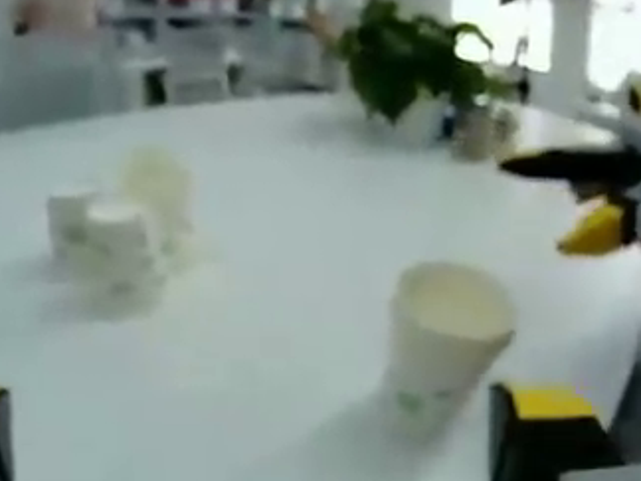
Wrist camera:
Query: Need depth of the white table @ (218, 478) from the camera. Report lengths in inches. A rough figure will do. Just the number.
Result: 8
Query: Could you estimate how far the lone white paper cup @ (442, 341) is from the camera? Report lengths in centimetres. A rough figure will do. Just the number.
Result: 20
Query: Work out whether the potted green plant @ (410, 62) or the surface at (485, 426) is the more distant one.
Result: potted green plant @ (410, 62)
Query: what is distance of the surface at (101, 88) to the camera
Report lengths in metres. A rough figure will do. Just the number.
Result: 0.99
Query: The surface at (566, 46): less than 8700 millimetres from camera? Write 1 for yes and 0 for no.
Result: 1
